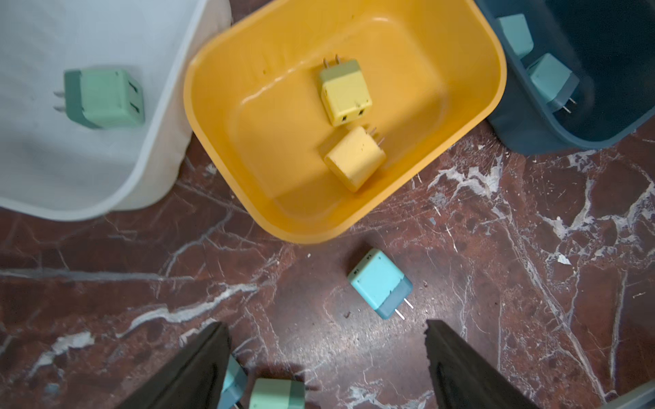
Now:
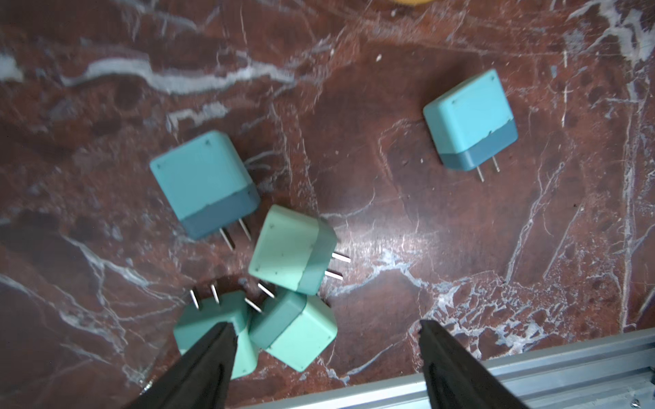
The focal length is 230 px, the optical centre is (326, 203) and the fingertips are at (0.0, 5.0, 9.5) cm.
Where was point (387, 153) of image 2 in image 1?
[332, 313]
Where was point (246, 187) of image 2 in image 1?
[233, 381]
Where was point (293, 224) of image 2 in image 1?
[270, 399]
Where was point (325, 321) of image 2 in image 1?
out of view
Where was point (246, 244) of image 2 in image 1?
out of view
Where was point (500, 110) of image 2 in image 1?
[392, 275]
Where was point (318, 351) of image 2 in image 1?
out of view
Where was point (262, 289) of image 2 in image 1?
out of view
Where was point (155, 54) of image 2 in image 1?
[170, 302]
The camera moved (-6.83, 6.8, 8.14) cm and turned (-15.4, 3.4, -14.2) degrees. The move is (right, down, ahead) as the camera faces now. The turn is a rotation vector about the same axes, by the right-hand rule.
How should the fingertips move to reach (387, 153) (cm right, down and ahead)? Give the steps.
Same point in image 1: (332, 313)
Lens distortion: small, but non-square pixels can throw off triangulation
Depth by eye ≈ 16.2 cm
Right of the camera ≈ 4.3 cm
Down from the camera ≈ -3.3 cm
Offset = (right, down, depth) − fingertips = (4.3, -3.3, 16.2) − (0.0, 5.0, 9.5) = (4.3, -8.3, 6.7) cm
Is that point where the fingertips would close? no
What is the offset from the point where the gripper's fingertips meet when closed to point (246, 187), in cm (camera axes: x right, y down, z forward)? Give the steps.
Same point in image 1: (233, 381)
Lens distortion: small, but non-square pixels can throw off triangulation
Depth by eye ≈ 12.7 cm
Right of the camera = (x − centre x) × depth / focal length = (246 − 326) × 12.7 / 230 = -4.4 cm
Down from the camera = (y − centre y) × depth / focal length = (187 − 203) × 12.7 / 230 = -0.9 cm
Offset = (right, down, depth) − fingertips = (-4.4, -0.9, 12.7) − (0.0, 5.0, 9.5) = (-4.4, -5.9, 3.2) cm
Is that point where the fingertips would close? no
